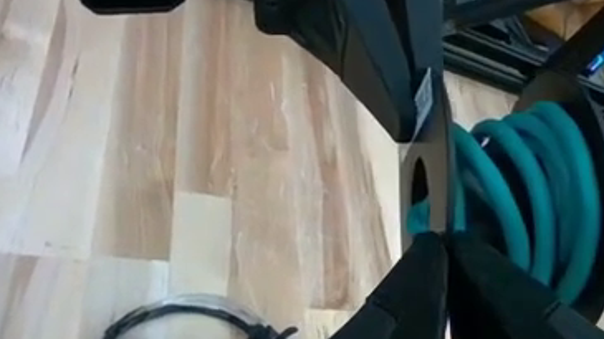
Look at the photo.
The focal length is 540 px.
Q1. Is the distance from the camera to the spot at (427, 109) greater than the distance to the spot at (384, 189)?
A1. No.

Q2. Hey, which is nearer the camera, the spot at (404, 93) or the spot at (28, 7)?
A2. The spot at (404, 93).

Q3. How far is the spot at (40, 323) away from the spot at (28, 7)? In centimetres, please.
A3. Approximately 23cm.

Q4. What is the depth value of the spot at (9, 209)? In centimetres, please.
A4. Approximately 32cm.

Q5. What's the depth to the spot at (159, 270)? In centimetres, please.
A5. Approximately 34cm.

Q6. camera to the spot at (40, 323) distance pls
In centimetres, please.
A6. Approximately 30cm.

